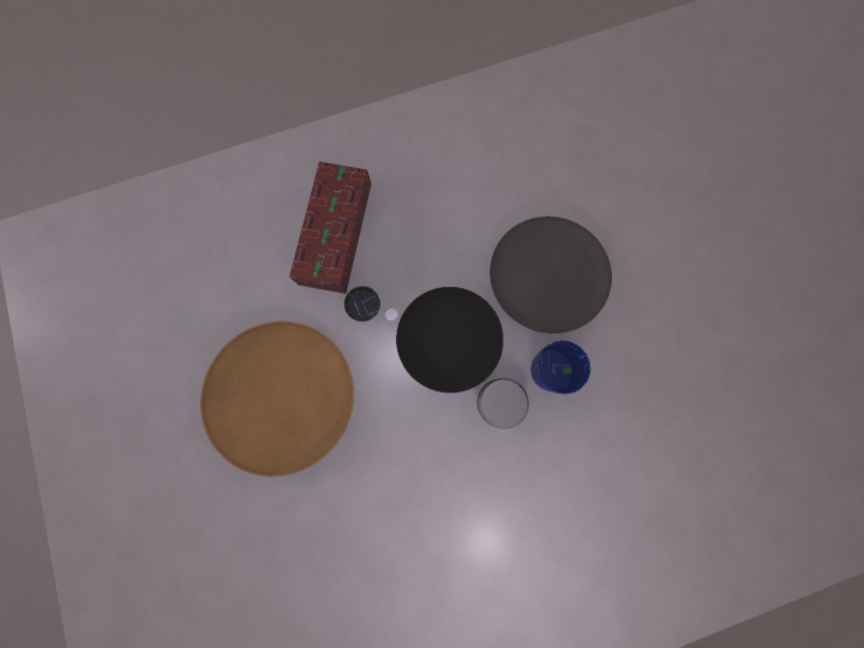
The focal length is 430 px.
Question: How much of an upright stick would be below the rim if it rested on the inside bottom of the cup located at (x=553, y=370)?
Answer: 7 centimetres

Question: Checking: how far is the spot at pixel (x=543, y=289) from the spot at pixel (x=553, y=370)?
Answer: 15 centimetres

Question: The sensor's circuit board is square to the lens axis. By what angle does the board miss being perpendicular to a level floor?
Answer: 80°

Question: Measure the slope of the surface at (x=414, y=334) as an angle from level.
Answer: 40°

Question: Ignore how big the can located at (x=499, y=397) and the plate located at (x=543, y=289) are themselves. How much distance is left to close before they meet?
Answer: 10 centimetres

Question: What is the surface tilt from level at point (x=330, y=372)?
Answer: 0°

